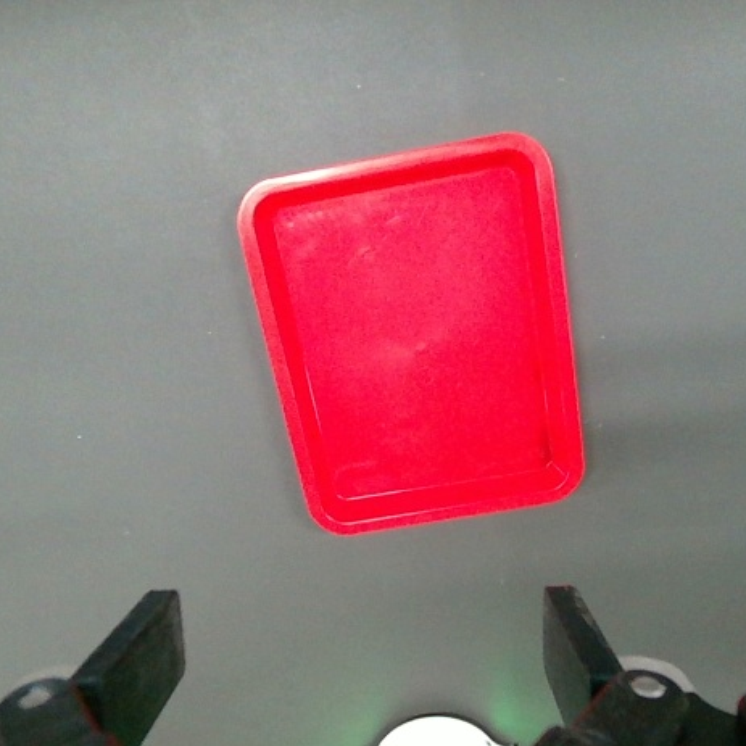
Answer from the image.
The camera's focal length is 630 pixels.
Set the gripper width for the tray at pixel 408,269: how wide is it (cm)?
The tray at pixel 408,269: about 27 cm.
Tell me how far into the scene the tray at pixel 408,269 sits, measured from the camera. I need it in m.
Somewhere near 0.56 m.
